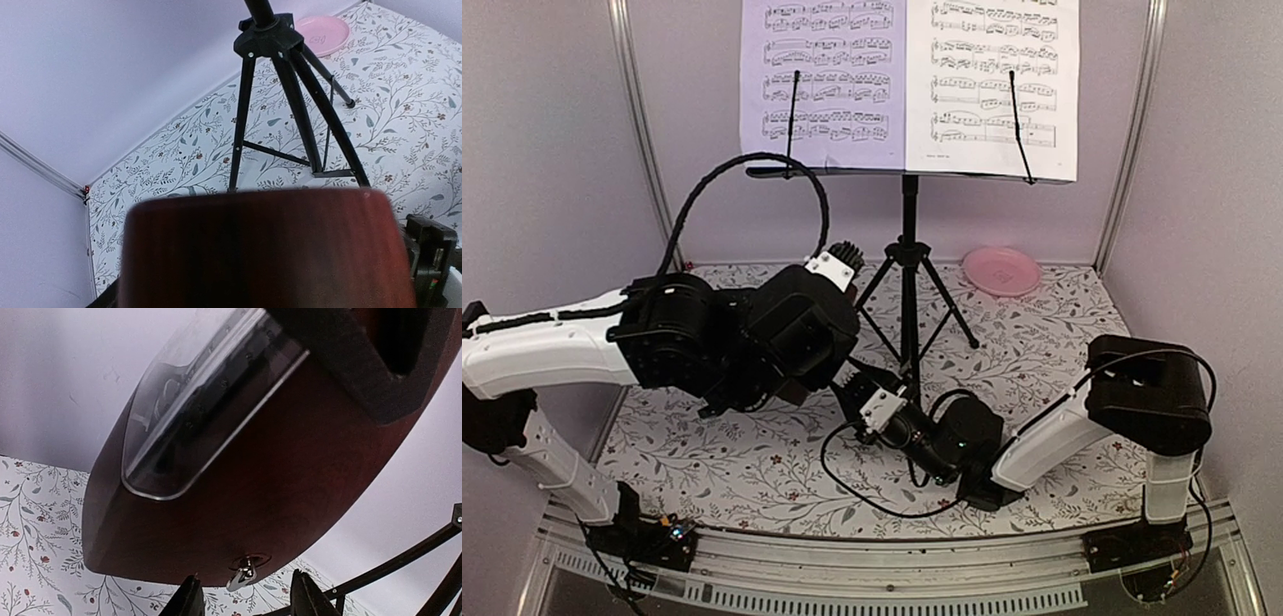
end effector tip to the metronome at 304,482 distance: 0.049 metres
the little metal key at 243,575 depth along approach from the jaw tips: 0.010 metres
